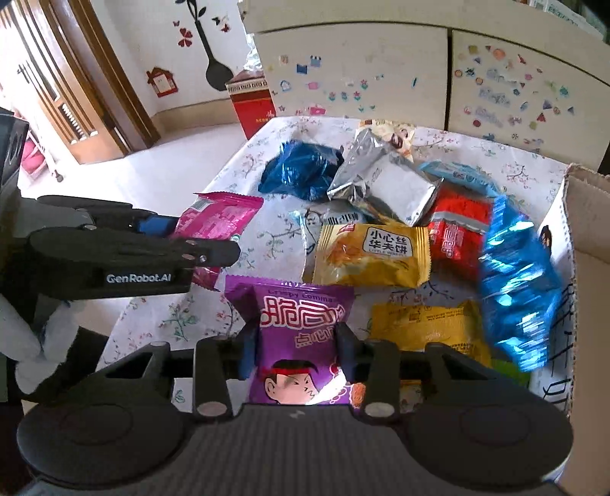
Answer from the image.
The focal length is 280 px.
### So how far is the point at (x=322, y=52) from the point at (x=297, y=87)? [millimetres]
Roughly 74 millimetres in a straight line.

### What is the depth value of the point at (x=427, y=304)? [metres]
The point at (x=427, y=304) sits about 0.194 metres away.

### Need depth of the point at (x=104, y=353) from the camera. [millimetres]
It's 229 millimetres away.

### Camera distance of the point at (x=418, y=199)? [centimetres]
Roughly 21.2 centimetres from the viewpoint.

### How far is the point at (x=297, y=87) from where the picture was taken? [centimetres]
That's 36.4 centimetres.

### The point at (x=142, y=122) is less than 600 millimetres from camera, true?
No

